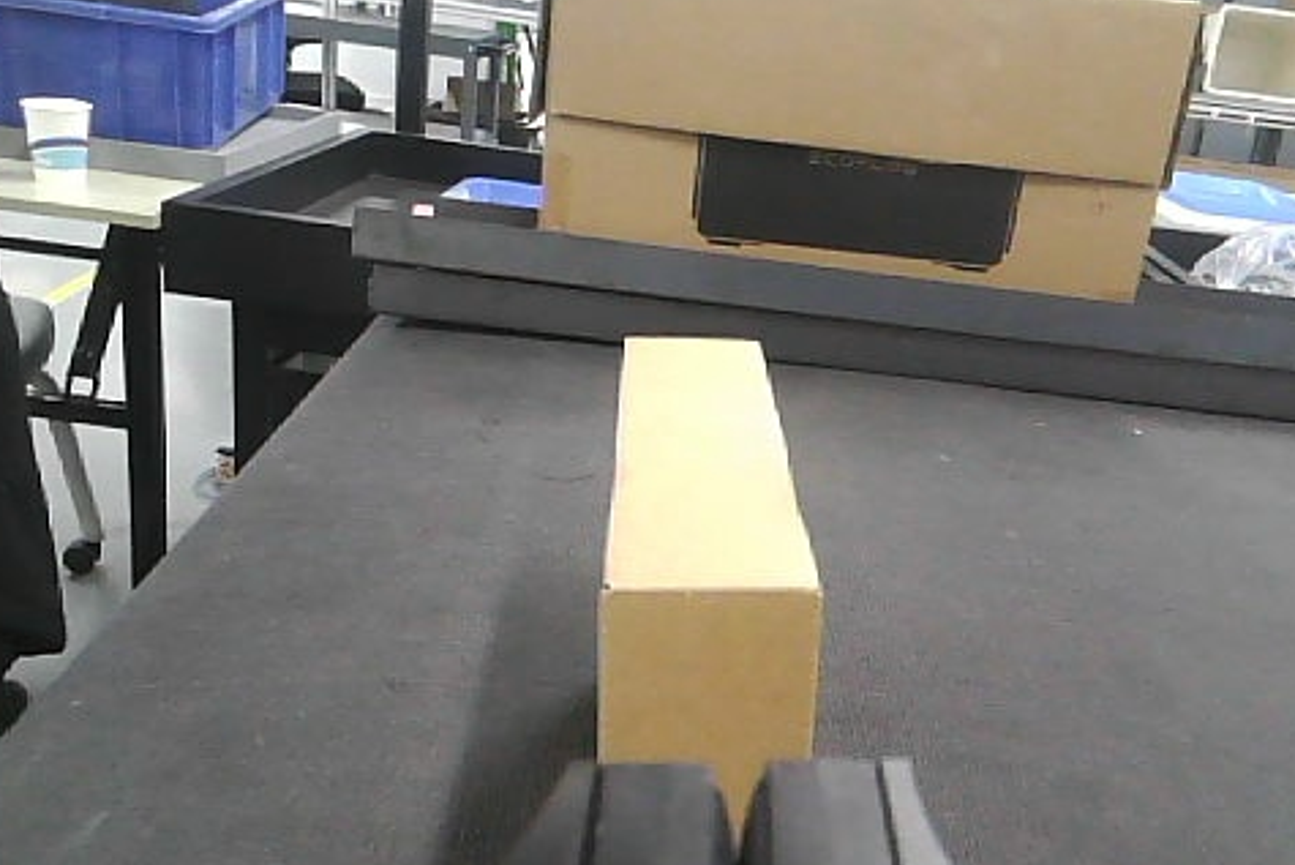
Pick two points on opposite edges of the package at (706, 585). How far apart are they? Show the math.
True size ≈ 5.3 cm
Opposite edges: (605, 581), (822, 590)
Size in pixels = √((822 - 605)² + (590 - 581)²) = 217 px
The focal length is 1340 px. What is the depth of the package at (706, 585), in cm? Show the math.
Depth = focal length × true size / size in pixels = 1340 × 5.3 / 217 = 32.7 cm
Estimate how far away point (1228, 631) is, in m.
0.683
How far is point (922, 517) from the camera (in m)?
0.778
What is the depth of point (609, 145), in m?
0.976
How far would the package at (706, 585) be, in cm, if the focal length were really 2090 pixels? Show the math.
Depth = focal length × true size / size in pixels = 2090 × 5.3 / 217 = 51.0 cm
